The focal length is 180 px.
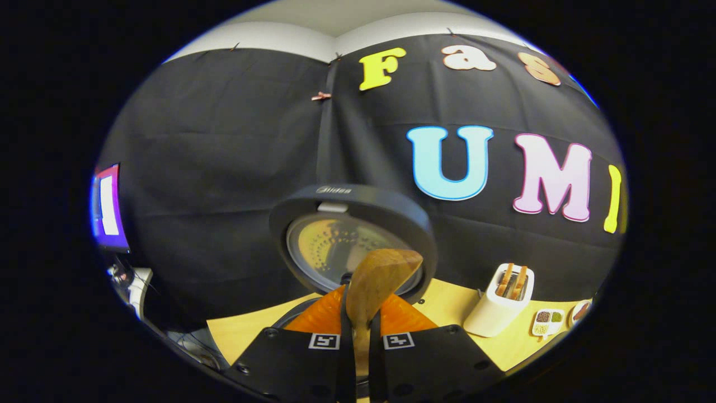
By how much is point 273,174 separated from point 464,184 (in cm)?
100.1

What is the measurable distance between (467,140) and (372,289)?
662mm

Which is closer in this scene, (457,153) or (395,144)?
(457,153)

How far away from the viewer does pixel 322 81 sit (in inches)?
36.16

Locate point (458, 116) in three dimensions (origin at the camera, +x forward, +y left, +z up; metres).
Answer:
(0.512, -0.373, 0.380)

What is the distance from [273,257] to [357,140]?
958 millimetres

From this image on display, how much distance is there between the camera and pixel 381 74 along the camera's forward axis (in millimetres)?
704

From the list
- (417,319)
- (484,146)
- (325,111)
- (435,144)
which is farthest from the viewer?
(325,111)

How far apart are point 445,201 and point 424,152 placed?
23.5cm

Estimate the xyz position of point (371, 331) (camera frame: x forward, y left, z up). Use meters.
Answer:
(0.071, -0.007, -0.073)

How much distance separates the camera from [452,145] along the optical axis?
0.574 meters

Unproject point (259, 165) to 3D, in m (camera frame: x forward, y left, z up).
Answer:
(0.913, 0.579, 0.268)

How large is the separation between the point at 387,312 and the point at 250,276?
3.746 ft

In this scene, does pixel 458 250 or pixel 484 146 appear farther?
pixel 458 250

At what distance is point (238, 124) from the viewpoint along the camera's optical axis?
29.21 inches

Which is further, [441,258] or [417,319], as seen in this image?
[441,258]

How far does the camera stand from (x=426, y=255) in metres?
0.170

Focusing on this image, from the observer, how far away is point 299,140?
0.978 metres

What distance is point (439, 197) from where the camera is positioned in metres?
0.648

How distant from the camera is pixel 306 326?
0.236 feet

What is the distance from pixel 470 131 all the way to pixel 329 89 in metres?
0.893

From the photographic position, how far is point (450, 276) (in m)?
0.663

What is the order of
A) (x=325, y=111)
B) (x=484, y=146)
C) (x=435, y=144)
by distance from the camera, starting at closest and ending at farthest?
1. (x=484, y=146)
2. (x=435, y=144)
3. (x=325, y=111)
